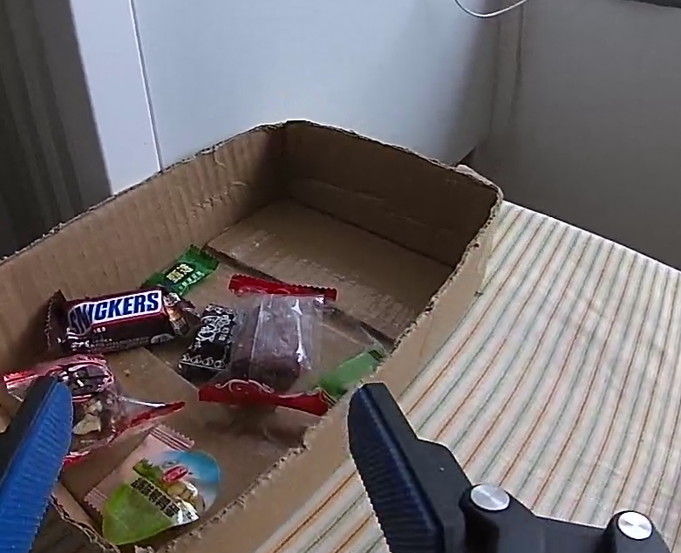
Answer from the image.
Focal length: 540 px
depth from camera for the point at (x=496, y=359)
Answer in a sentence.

The point at (x=496, y=359) appears at a camera distance of 271 mm.

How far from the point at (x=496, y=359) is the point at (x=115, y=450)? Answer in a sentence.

In the real scene, the point at (x=115, y=450) and the point at (x=496, y=359) are separated by 189 mm, point to point.

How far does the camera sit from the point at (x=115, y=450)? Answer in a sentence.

Measured from the camera, the point at (x=115, y=450) is 198 mm away.

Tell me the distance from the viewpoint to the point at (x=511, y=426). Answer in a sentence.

The point at (x=511, y=426) lies at roughly 238 mm from the camera.

